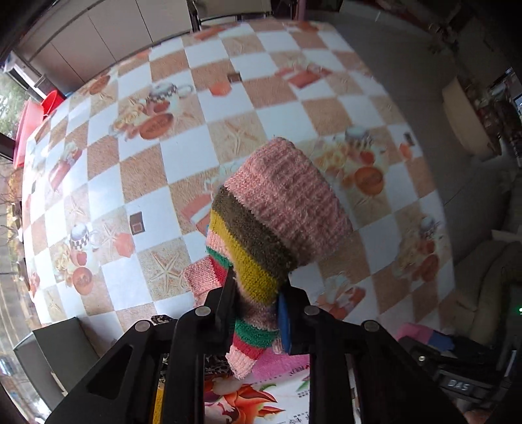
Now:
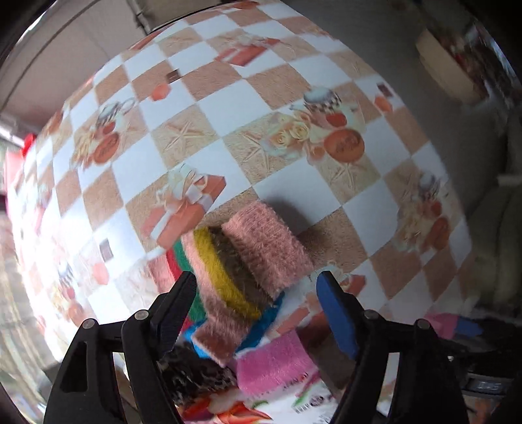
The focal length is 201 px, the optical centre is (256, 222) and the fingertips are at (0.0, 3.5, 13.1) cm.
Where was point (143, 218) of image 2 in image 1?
[186, 201]
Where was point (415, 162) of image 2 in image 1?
[420, 205]
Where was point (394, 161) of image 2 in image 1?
[405, 201]
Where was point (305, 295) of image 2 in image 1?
[317, 296]
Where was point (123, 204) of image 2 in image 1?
[166, 183]
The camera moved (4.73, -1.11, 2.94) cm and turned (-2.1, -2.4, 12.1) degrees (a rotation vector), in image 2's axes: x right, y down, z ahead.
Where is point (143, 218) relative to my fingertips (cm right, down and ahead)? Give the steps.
In image 1: (186, 201)
Lens distortion: too large to triangulate
Depth by eye ~ 19.3 cm
Right of the camera ~ -12.2 cm
Down from the camera ~ -0.5 cm
Offset = (right, down, depth) - fingertips = (-12.2, -0.5, 19.3) - (0.0, 3.5, 13.1) = (-12.2, -4.0, 6.2) cm
Between the fingers? no
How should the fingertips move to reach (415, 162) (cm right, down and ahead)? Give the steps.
In image 1: (420, 205)
Lens distortion: too large to triangulate
Depth by eye ~ 19.0 cm
Right of the camera ~ 20.6 cm
Down from the camera ~ -7.8 cm
Offset = (right, down, depth) - fingertips = (20.6, -7.8, 19.0) - (0.0, 3.5, 13.1) = (20.6, -11.3, 5.9) cm
Between the fingers? no
